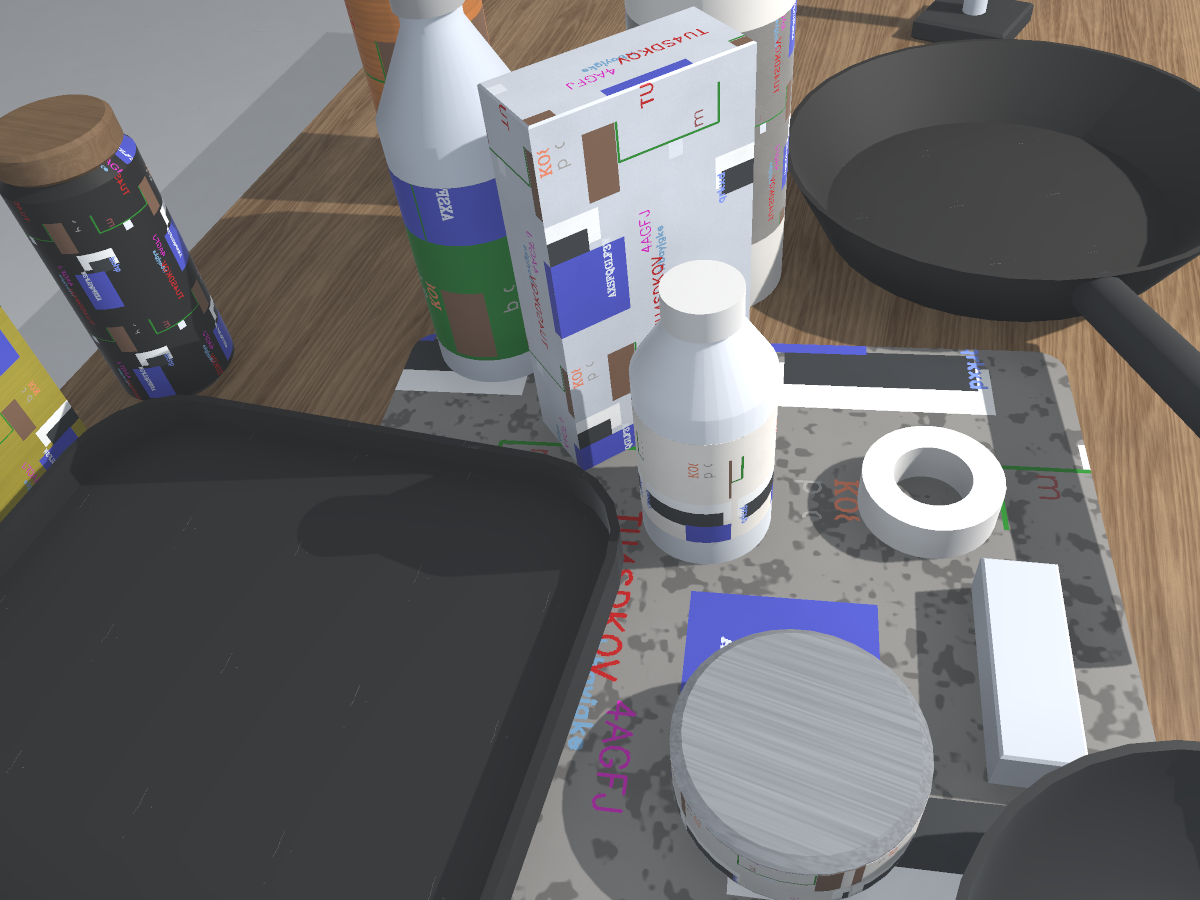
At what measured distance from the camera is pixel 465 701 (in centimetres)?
36.9

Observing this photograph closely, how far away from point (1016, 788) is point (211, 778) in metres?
0.288

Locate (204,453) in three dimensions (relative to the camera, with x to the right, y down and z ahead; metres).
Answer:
(-0.194, 0.002, 0.473)

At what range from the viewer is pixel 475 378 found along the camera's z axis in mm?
494

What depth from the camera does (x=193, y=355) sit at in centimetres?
48.9

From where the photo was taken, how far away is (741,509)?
15.04 inches

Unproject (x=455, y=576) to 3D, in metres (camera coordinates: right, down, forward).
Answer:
(-0.061, 0.054, 0.409)

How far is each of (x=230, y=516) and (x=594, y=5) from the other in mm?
549

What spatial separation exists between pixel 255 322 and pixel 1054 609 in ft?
1.412

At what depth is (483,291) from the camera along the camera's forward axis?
0.450m

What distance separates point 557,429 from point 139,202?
215mm

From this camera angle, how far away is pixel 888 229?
54.3cm

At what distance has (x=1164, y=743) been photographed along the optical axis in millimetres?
287

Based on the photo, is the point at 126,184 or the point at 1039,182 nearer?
the point at 126,184

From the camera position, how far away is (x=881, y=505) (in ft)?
1.290

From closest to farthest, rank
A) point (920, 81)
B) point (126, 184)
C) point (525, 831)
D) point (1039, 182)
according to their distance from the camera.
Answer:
1. point (525, 831)
2. point (126, 184)
3. point (1039, 182)
4. point (920, 81)

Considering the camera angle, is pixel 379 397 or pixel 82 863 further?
pixel 379 397
